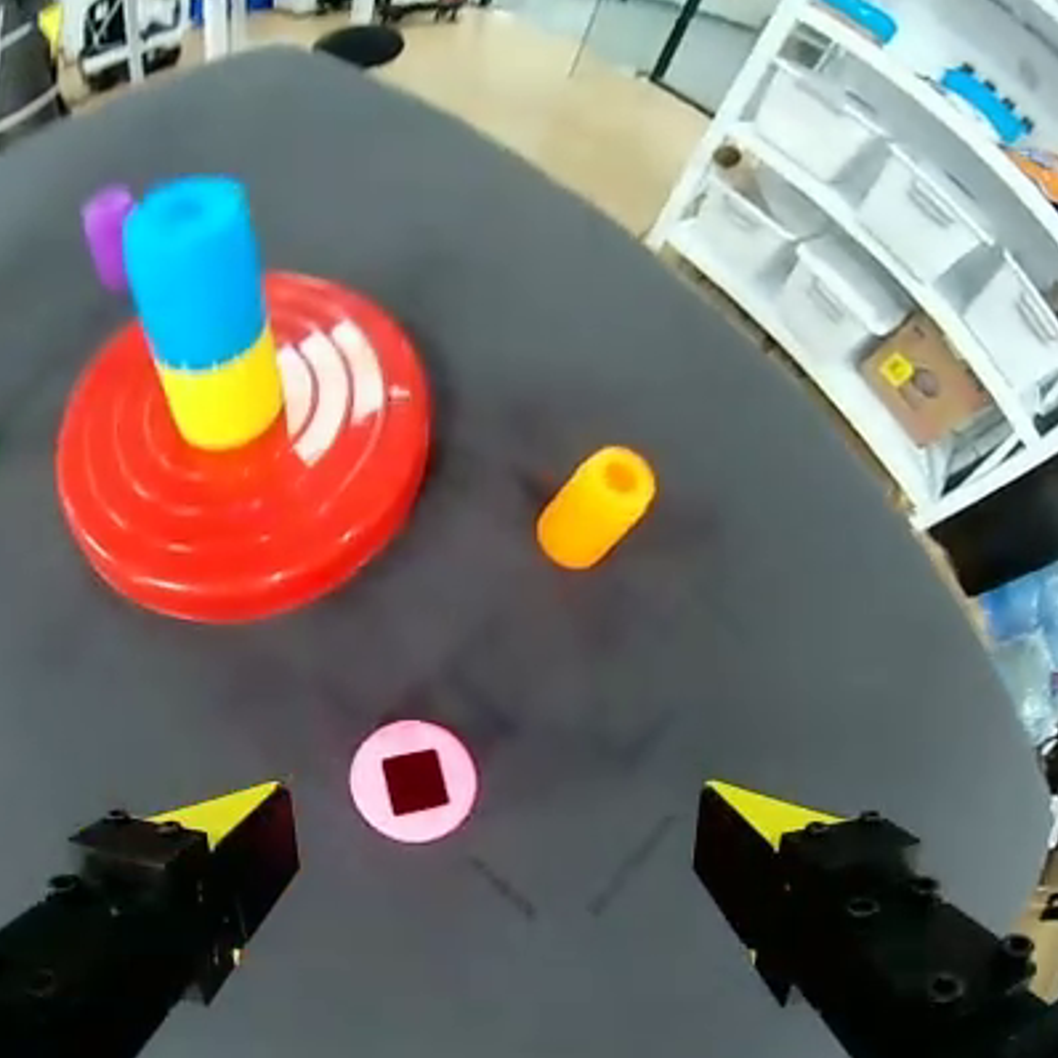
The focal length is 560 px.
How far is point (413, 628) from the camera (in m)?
0.214
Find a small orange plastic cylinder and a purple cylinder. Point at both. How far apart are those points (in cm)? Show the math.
Small orange plastic cylinder: pixel (604, 501), depth ~ 19.2 cm
Purple cylinder: pixel (107, 208), depth ~ 18.8 cm
Offset in the image plane ~ 31.1 cm
Depth offset = 19.2 - 18.8 = 0.4 cm
Distance = sqrt(offset in the image plane**2 + depth offset**2) = sqrt(31.1**2 + 0.4**2) = 31.1 cm
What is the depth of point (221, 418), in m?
0.178
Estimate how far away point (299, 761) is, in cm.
18.9
